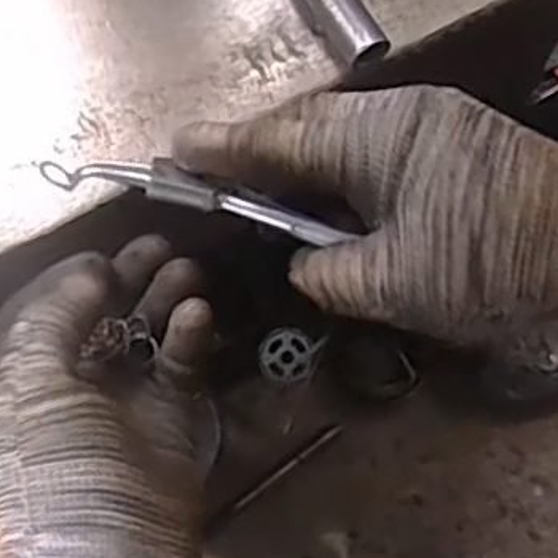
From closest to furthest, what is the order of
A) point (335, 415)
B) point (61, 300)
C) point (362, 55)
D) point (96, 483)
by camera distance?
point (96, 483), point (61, 300), point (362, 55), point (335, 415)

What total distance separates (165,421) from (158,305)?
47 mm

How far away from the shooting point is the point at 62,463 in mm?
301

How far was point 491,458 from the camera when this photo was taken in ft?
2.744

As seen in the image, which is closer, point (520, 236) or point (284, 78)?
point (520, 236)

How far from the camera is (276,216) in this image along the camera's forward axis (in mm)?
342

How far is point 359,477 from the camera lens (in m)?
0.816

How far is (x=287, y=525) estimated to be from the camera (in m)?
0.828

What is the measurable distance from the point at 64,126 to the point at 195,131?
107 millimetres

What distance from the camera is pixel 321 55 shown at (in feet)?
1.441

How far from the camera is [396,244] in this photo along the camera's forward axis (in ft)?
1.020

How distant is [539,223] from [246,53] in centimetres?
19.0

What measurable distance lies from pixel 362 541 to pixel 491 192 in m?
0.557

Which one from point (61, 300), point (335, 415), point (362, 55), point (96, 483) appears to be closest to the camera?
point (96, 483)

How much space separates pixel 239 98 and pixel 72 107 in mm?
80

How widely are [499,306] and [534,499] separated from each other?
55.8 cm

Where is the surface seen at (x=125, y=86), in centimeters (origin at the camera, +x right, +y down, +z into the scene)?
(-7.4, -9.3, 42.9)

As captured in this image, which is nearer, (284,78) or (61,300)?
(61,300)

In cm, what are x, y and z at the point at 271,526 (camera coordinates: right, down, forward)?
(-0.8, 22.0, 83.2)

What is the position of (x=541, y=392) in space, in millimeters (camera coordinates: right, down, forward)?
(224, 96, 816)

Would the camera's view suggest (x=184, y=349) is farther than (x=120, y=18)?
No

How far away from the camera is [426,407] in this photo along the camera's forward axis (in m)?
0.851

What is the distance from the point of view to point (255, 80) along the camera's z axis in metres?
0.432
